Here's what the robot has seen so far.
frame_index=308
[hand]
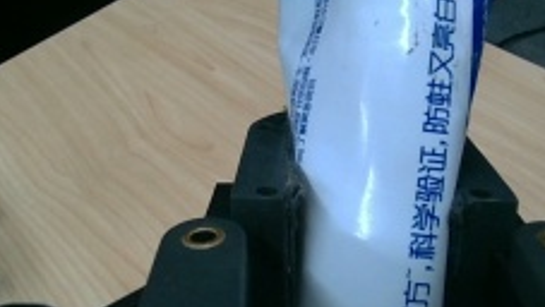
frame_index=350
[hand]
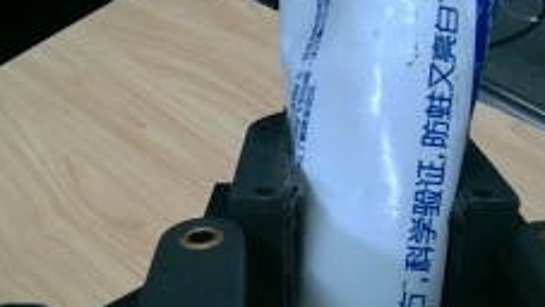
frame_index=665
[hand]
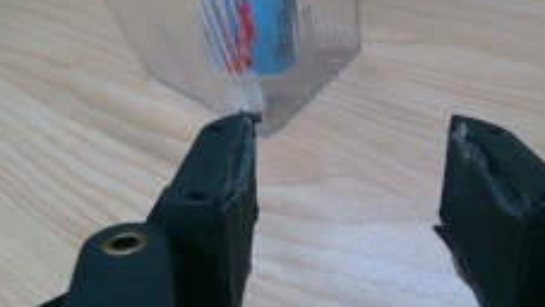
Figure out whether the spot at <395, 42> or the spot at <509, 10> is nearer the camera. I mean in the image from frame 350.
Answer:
the spot at <395, 42>
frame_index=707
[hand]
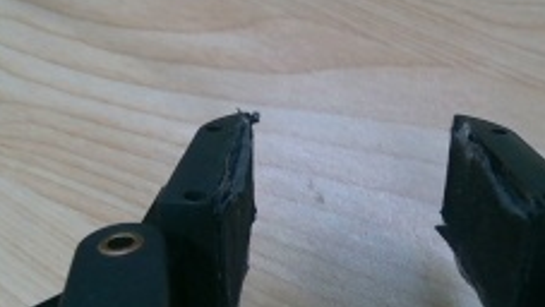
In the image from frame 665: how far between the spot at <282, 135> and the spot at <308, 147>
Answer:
1.6 cm
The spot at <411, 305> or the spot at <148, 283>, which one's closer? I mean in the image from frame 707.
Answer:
the spot at <148, 283>
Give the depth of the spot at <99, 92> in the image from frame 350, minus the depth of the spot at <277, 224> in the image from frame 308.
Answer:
37.8 cm
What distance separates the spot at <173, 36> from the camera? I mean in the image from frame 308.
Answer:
51.3 cm
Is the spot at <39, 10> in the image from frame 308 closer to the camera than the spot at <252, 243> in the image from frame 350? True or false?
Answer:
false
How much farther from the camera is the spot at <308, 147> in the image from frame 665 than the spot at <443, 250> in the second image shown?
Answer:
16.4 cm
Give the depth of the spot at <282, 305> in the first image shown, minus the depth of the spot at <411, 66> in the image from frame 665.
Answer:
-17.9 cm
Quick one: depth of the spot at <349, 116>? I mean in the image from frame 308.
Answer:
7.6 cm
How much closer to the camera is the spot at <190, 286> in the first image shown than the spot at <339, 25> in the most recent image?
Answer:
9.9 cm
